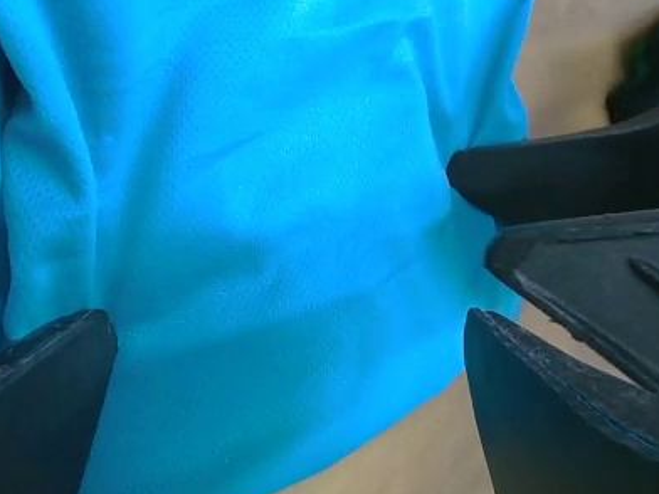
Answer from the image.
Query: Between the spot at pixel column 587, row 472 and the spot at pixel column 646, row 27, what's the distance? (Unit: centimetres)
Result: 43.1 centimetres
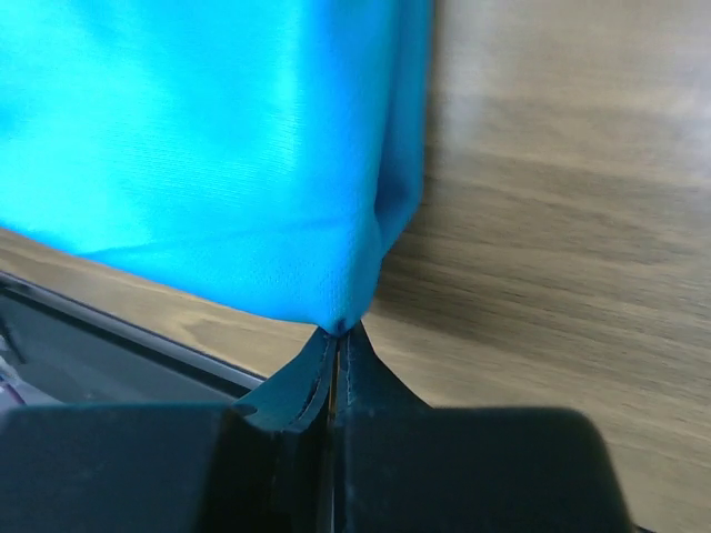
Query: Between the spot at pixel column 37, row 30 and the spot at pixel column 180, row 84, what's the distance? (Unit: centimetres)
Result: 6.1 centimetres
